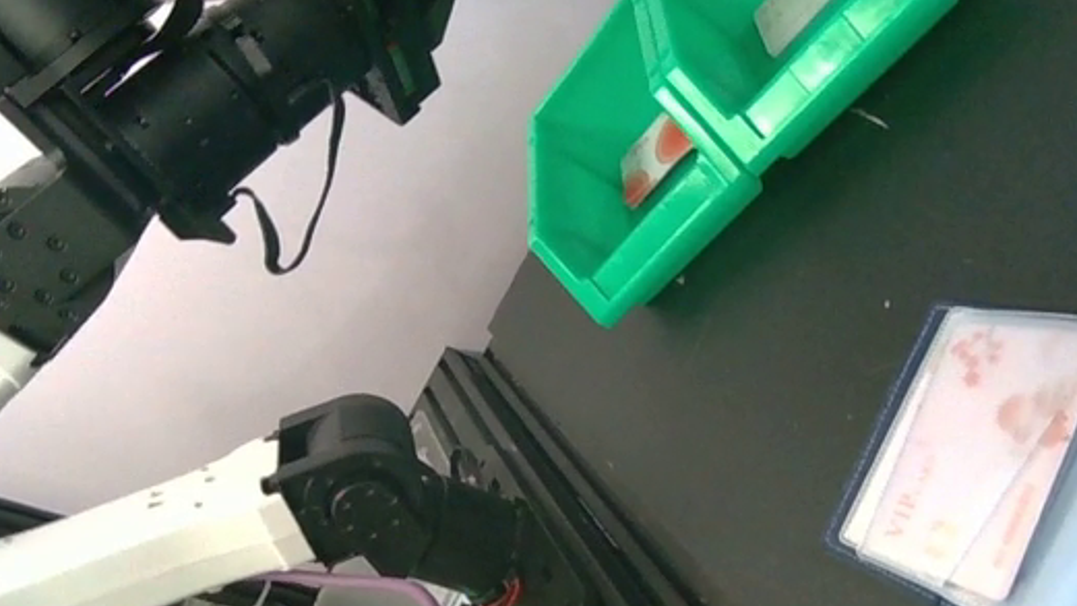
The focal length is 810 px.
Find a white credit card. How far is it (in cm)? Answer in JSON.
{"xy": [1016, 375], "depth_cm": 26.3}
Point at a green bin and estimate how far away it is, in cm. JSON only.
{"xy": [610, 251], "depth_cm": 50.1}
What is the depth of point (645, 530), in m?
0.416
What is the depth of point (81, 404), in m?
0.690
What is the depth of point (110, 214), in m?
0.325
